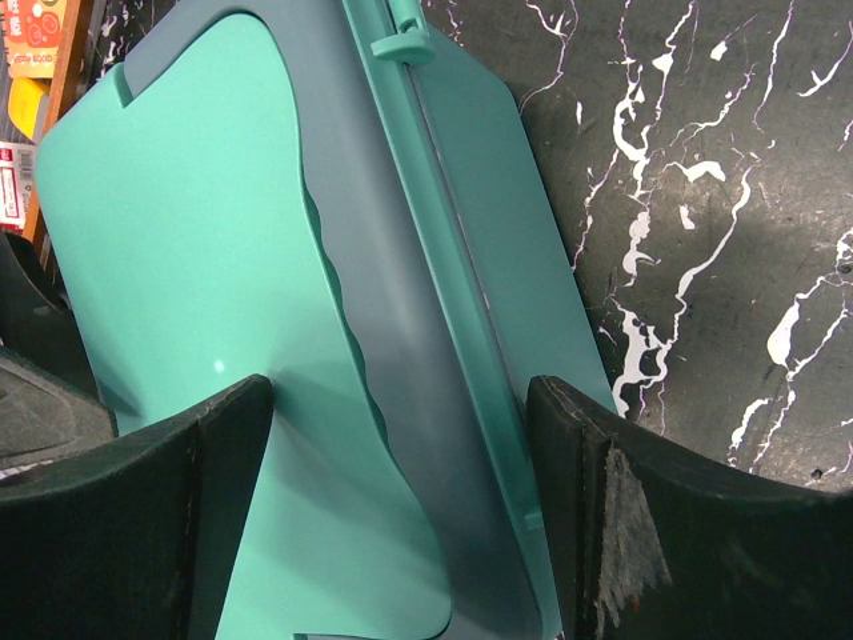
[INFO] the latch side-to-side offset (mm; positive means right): +5
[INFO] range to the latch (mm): 135
